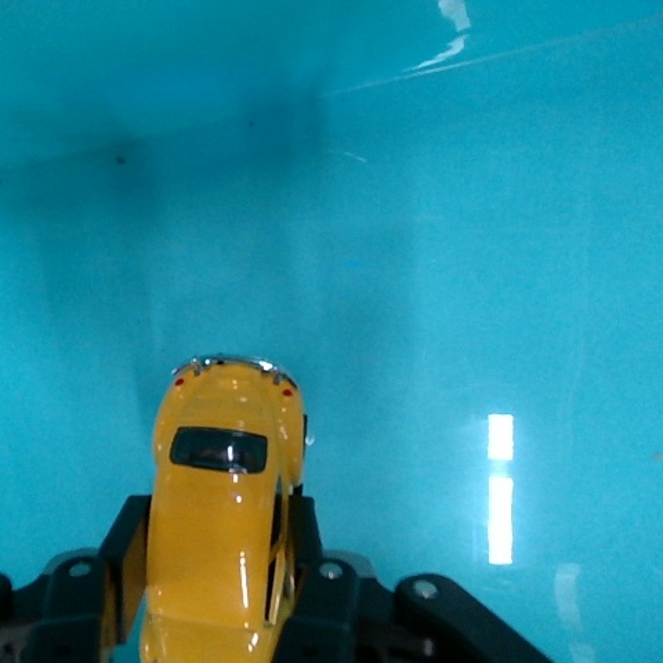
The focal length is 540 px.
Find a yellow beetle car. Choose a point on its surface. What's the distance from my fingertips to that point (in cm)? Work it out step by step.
Where the fingertips would meet: at (222, 528), depth ≈ 16.4 cm
Yellow beetle car: at (231, 421), depth ≈ 14.5 cm
Forward = object depth − fingertip depth = 14.5 − 16.4 = -1.9 cm
Right of the fingertips ≈ 0.4 cm
Down from the fingertips ≈ -3.6 cm
Total distance = √(forward² + right² + down²) = √((-1.9)² + 0.4² + (-3.6)²) = 4.1 cm
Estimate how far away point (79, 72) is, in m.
0.123
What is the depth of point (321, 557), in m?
0.124
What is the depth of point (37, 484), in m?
0.211
